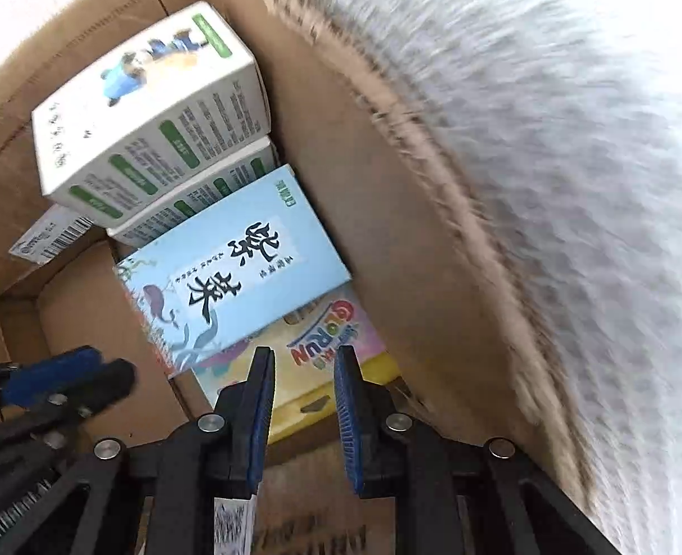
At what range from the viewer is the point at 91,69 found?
11.0 centimetres

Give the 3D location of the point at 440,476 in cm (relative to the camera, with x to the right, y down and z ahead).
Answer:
(2.3, 4.3, 6.5)

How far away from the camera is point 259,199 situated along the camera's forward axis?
177mm

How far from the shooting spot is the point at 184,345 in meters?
0.17

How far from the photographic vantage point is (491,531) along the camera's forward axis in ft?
0.18

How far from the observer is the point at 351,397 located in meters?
0.09

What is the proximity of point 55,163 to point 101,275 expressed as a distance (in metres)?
0.19

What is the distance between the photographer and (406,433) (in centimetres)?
7.9

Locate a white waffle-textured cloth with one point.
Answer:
(553, 168)

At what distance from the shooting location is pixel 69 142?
4.06 inches

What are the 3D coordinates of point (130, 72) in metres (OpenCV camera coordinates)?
(-0.090, -0.091, 0.111)

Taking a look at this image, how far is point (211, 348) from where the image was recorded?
0.567 ft

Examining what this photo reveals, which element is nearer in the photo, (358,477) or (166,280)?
(358,477)

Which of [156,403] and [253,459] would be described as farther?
[156,403]

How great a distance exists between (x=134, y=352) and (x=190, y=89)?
0.24m

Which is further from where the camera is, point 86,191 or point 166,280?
point 166,280

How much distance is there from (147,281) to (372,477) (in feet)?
0.52
